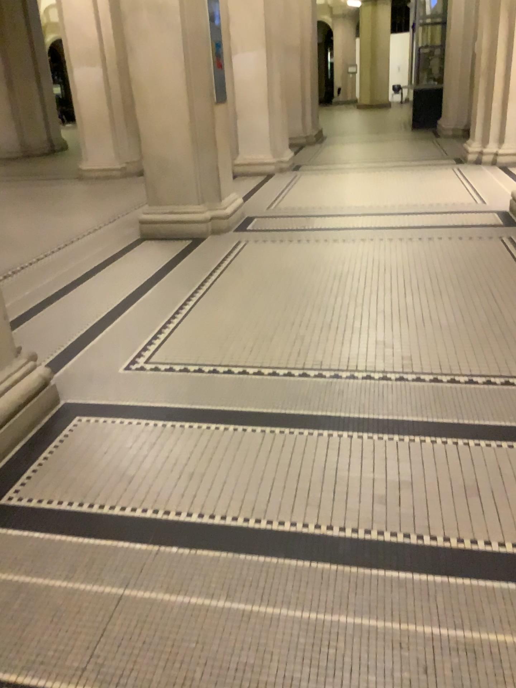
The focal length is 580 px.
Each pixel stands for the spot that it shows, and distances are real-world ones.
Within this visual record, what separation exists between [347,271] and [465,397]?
6.23 feet

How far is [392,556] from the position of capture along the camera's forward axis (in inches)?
68.2

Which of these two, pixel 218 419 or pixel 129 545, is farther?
pixel 218 419

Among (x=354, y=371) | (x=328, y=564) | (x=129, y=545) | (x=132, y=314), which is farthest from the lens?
(x=132, y=314)

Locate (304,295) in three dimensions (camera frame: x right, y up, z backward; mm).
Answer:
(312, 272, -3838)

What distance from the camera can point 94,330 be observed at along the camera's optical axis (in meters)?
3.50

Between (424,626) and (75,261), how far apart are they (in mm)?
4226

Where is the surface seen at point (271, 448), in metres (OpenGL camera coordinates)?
(0.06, -0.44, -2.28)

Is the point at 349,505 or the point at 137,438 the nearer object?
the point at 349,505

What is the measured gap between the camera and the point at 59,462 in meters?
2.27

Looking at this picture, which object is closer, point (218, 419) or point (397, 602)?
point (397, 602)

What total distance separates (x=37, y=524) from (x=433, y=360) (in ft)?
6.41

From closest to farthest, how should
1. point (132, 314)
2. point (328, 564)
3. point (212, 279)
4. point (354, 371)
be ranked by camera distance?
point (328, 564) → point (354, 371) → point (132, 314) → point (212, 279)

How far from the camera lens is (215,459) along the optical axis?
2230mm

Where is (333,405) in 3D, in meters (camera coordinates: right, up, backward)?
(0.34, -0.31, -2.54)

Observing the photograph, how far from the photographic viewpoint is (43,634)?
155 centimetres

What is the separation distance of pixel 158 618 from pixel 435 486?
1014 millimetres

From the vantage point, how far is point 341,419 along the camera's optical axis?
96.0 inches

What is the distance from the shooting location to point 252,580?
65.7 inches

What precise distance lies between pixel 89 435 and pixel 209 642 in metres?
1.18

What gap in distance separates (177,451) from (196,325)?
4.24 feet

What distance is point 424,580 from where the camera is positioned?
1645mm

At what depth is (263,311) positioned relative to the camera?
3611 mm
